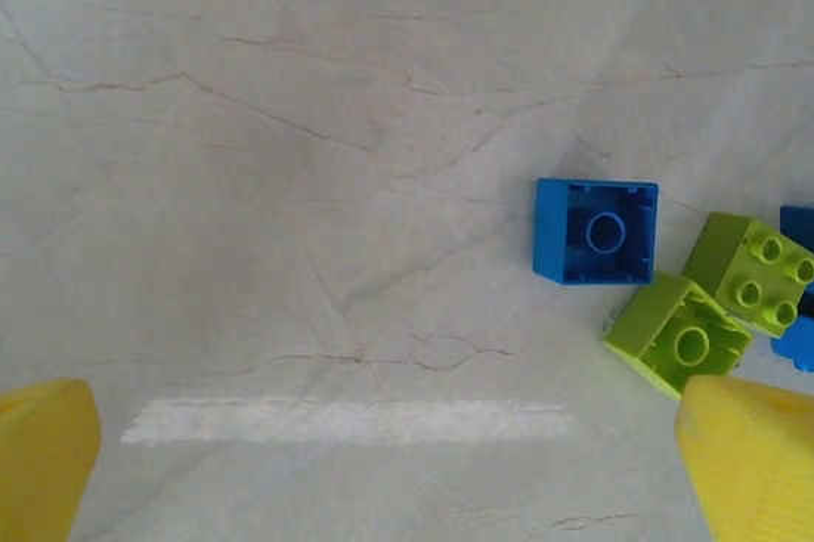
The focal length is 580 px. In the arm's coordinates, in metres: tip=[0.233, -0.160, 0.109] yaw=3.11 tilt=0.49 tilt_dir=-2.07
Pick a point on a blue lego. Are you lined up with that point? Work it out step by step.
Blue lego: at (596, 229)
Where the gripper would land: (316, 297)
Offset right in the image ≈ 0.085 m
Offset up in the image ≈ 0.021 m
Image right, in the arm's axes = (cos(yaw), sin(yaw)) = (cos(3.11), sin(3.11)) = (-1.000, 0.032)
Image up, in the arm's axes = (-sin(yaw), cos(yaw)) = (-0.032, -1.000)
Move = offset right × image right + offset up × image up = 0.085 × (-1.000, 0.032) + 0.021 × (-0.032, -1.000) = (-0.086, -0.018) m
New position = tip + move = (0.233, -0.160) + (-0.086, -0.018) = (0.147, -0.178) m
Distance to move = √((-0.086)² + (-0.018)²) = 0.088 m
Lined up (within 0.02 m)? 0.088 ≥ 0.02, so no
